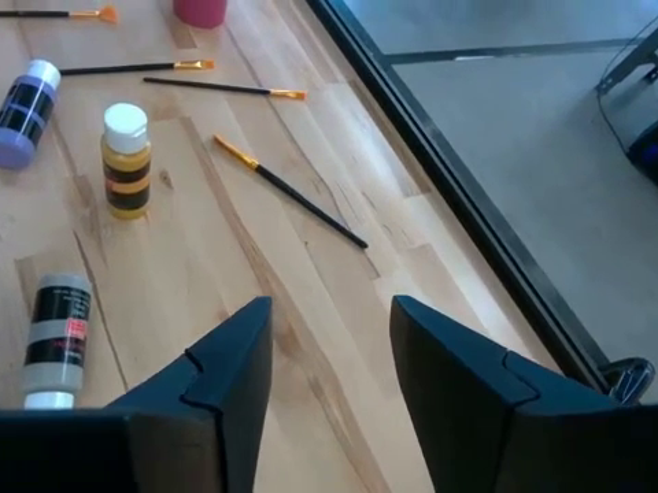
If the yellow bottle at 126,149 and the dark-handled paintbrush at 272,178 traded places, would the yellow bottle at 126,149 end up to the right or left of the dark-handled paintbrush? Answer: right
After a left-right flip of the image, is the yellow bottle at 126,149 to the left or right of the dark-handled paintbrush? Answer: right
